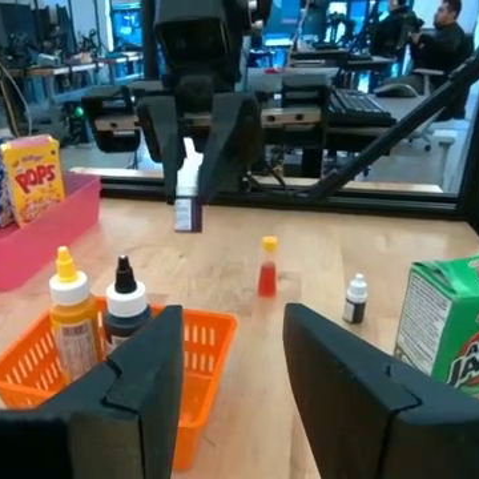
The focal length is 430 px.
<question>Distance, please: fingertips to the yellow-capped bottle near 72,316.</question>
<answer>22.3 centimeters.</answer>
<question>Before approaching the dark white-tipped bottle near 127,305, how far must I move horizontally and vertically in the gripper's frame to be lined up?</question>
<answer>Left: 5.4 centimeters; down: 8.3 centimeters.</answer>
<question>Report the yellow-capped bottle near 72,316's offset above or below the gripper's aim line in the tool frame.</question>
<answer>Down: 9.8 centimeters.</answer>
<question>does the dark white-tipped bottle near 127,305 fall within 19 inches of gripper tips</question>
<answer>Yep.</answer>
